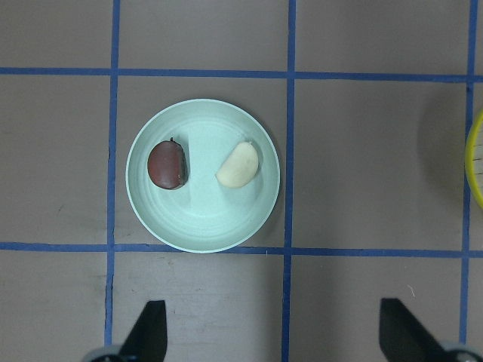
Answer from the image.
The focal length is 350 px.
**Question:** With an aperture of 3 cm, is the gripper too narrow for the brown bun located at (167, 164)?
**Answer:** yep

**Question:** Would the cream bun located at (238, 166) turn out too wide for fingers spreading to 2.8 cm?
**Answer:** yep

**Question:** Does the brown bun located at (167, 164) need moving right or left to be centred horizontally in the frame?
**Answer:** right

